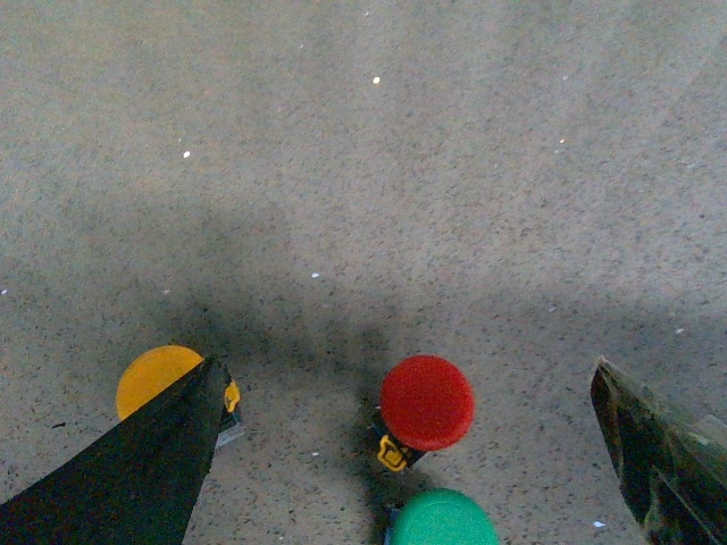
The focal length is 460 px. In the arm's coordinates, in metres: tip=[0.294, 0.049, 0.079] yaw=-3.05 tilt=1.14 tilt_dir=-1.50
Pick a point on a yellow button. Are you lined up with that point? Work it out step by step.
Yellow button: pixel (153, 378)
Going straight down, the gripper lands at: (363, 495)
Gap right in the picture ≈ -0.089 m
Gap up in the picture ≈ 0.030 m
Picture right, in the arm's axes = (cos(yaw), sin(yaw)) = (cos(-3.05), sin(-3.05)) = (-0.996, -0.091)
Picture up, in the arm's axes = (-sin(yaw), cos(yaw)) = (0.091, -0.996)
Move = gap right × picture right + gap up × picture up = -0.089 × (-0.996, -0.091) + 0.030 × (0.091, -0.996) = (0.091, -0.022) m
Goal = tip + move = (0.294, 0.049) + (0.091, -0.022) = (0.385, 0.027) m
Length of the move = √(0.091² + (-0.022)²) = 0.094 m
Lined up (within 0.02 m)? 0.094 ≥ 0.02, so no
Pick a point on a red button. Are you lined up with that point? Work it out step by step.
Red button: pixel (426, 402)
Going straight down, the gripper lands at: (363, 495)
Gap right in the picture ≈ 0.019 m
Gap up in the picture ≈ 0.020 m
Picture right, in the arm's axes = (cos(yaw), sin(yaw)) = (cos(-3.05), sin(-3.05)) = (-0.996, -0.091)
Picture up, in the arm's axes = (-sin(yaw), cos(yaw)) = (0.091, -0.996)
Move = gap right × picture right + gap up × picture up = 0.019 × (-0.996, -0.091) + 0.020 × (0.091, -0.996) = (-0.017, -0.022) m
Goal = tip + move = (0.294, 0.049) + (-0.017, -0.022) = (0.277, 0.027) m
Length of the move = √((-0.017)² + (-0.022)²) = 0.028 m
Lined up (within 0.02 m)? 0.028 ≥ 0.02, so no
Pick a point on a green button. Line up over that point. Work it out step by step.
Green button: pixel (443, 521)
Going straight down, the gripper lands at: (363, 495)
Gap right in the picture ≈ 0.022 m
Gap up in the picture ≈ -0.020 m
Picture right, in the arm's axes = (cos(yaw), sin(yaw)) = (cos(-3.05), sin(-3.05)) = (-0.996, -0.091)
Picture up, in the arm's axes = (-sin(yaw), cos(yaw)) = (0.091, -0.996)
Move = gap right × picture right + gap up × picture up = 0.022 × (-0.996, -0.091) + (-0.020) × (0.091, -0.996) = (-0.024, 0.018) m
Goal = tip + move = (0.294, 0.049) + (-0.024, 0.018) = (0.270, 0.067) m
Length of the move = √((-0.024)² + 0.018²) = 0.030 m
Lined up to begin with (within 0.02 m)? 0.030 ≥ 0.02, so no
